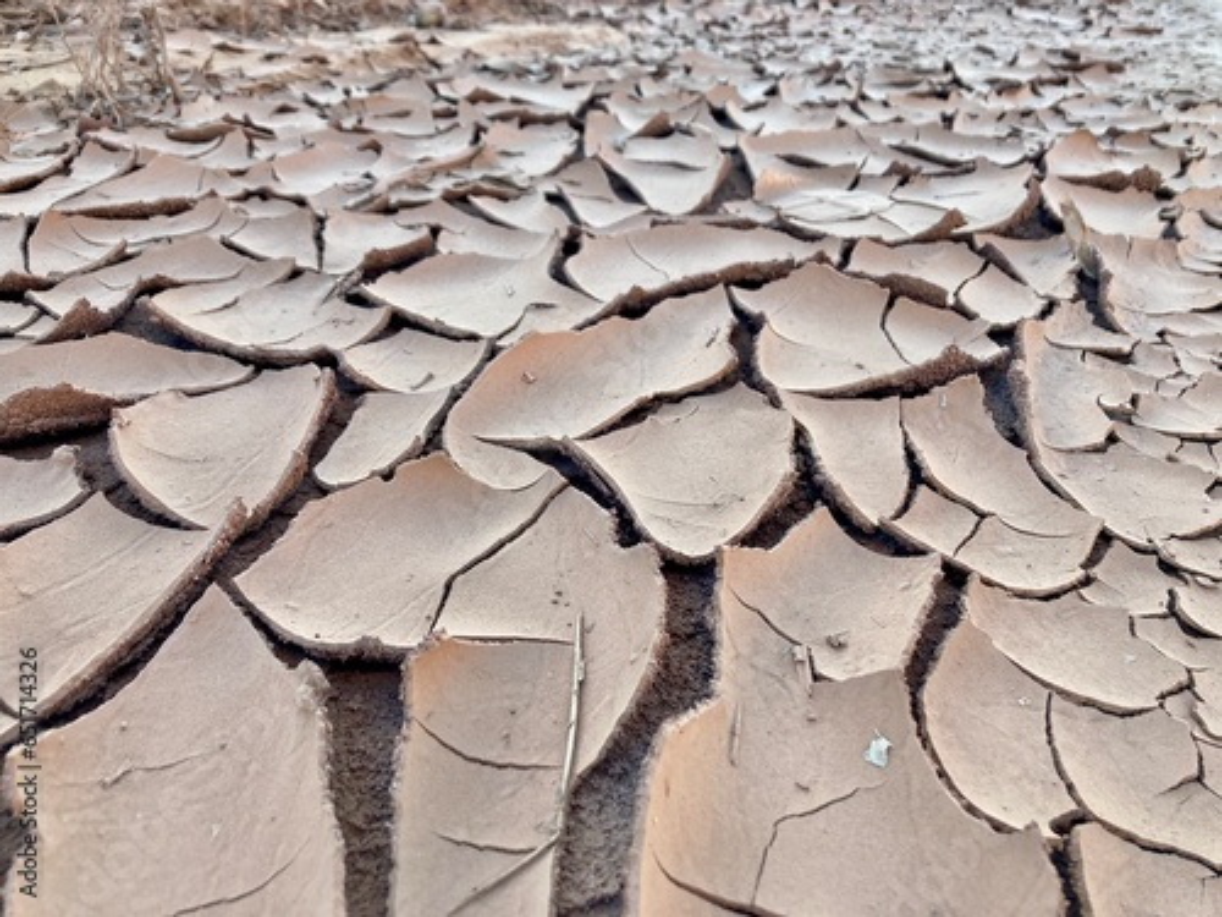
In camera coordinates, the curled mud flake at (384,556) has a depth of 621 mm.
